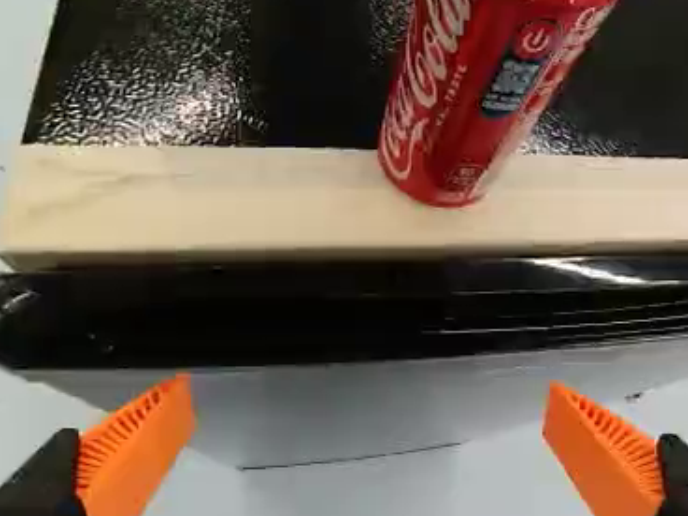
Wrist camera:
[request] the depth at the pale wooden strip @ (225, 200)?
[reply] 191 mm
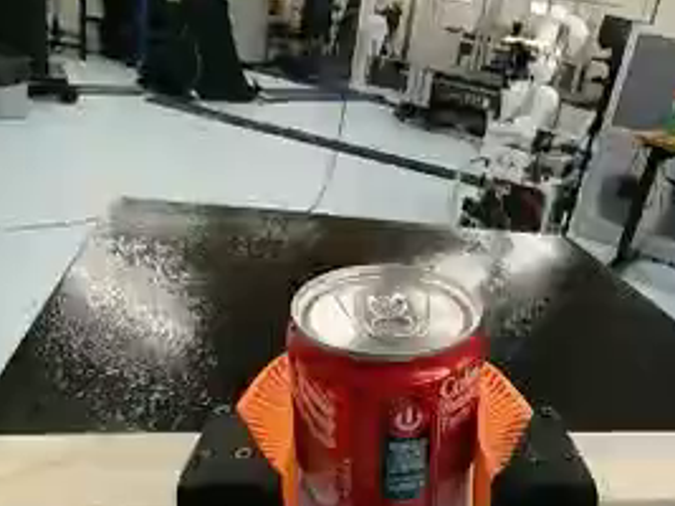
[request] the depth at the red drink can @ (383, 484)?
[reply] 160 mm
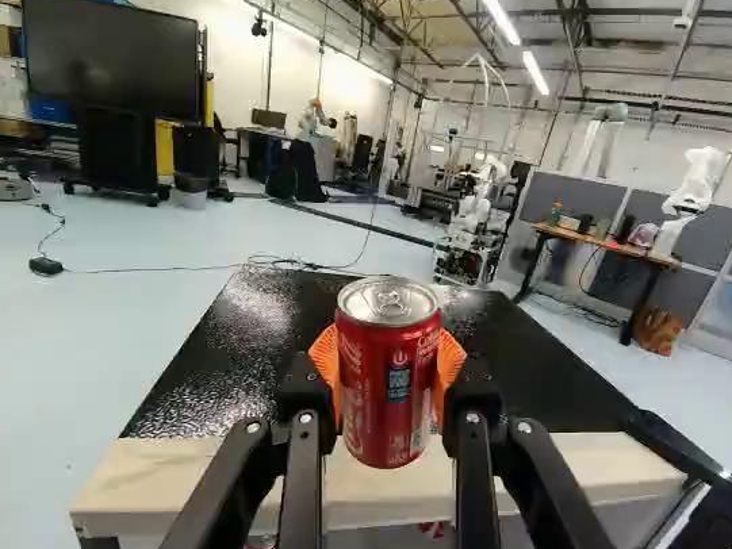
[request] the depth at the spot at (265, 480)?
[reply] 118 mm
